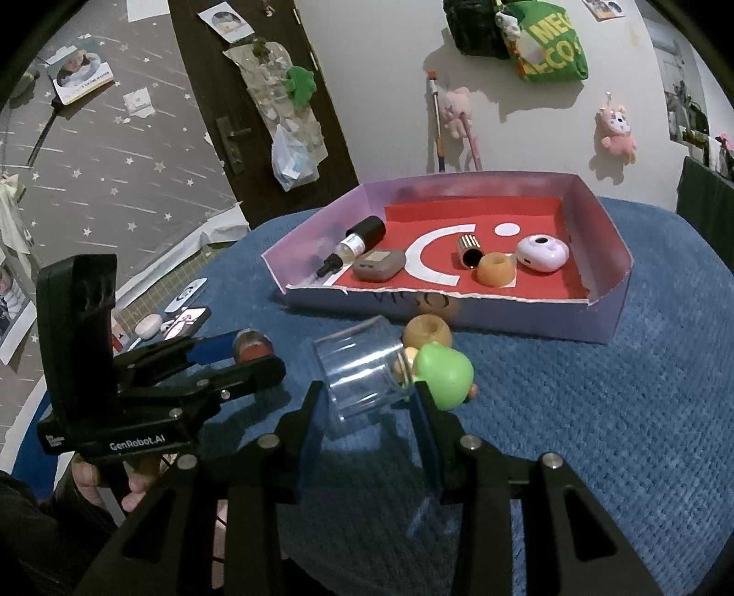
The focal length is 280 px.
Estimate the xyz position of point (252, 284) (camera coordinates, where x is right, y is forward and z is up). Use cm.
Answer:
(-17.2, 39.2, 5.0)

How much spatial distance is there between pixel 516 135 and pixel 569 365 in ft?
4.240

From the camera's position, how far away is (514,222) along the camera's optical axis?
0.306m

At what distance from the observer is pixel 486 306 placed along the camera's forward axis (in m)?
0.177

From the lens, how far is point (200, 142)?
27.83 inches

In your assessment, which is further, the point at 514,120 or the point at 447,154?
the point at 447,154

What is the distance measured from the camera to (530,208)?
0.977 feet

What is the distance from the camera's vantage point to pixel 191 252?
30.99 inches

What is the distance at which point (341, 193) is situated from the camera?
1.456 meters

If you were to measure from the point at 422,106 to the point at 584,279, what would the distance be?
132.9 centimetres

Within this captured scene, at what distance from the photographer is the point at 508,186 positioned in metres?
0.299

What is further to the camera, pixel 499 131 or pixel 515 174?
pixel 499 131

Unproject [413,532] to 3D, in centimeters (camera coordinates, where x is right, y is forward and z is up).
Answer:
(2.3, 10.9, -10.8)

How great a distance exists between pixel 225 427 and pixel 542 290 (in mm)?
289

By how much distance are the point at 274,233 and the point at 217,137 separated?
65.5cm

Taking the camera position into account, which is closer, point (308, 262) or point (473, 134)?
point (308, 262)

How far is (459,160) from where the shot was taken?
1.186 m
